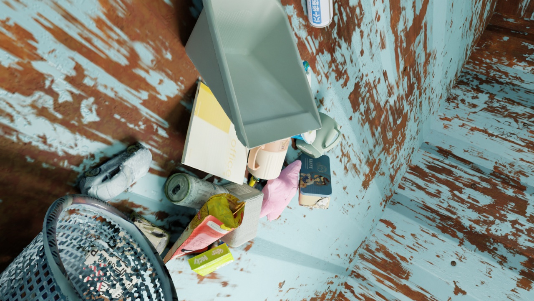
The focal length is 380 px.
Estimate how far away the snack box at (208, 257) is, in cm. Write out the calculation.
Edges: (191, 269), (230, 251)
Actual size ~ 9.4 cm
Size in the image = sqrt((230 - 191)**2 + (269 - 251)**2) = 43 px
Distance from the camera = focal length * actual size / size in the image = 380 * 9.4 / 43 = 83.1 cm
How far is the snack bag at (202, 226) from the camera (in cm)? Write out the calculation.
Edges: (219, 193), (165, 263)
Actual size ~ 17.4 cm
Size in the image = sqrt((219 - 165)**2 + (263 - 193)**2) = 88 px
Distance from the camera = focal length * actual size / size in the image = 380 * 17.4 / 88 = 75.1 cm
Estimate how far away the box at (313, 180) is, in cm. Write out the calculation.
Edges: (323, 155), (322, 208)
Actual size ~ 15.1 cm
Size in the image = sqrt((323 - 322)**2 + (208 - 155)**2) = 53 px
Distance from the camera = focal length * actual size / size in the image = 380 * 15.1 / 53 = 108.3 cm
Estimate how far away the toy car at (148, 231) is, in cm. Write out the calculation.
Edges: (132, 211), (164, 249)
Actual size ~ 8.9 cm
Size in the image = sqrt((164 - 132)**2 + (249 - 211)**2) = 50 px
Distance from the camera = focal length * actual size / size in the image = 380 * 8.9 / 50 = 67.6 cm
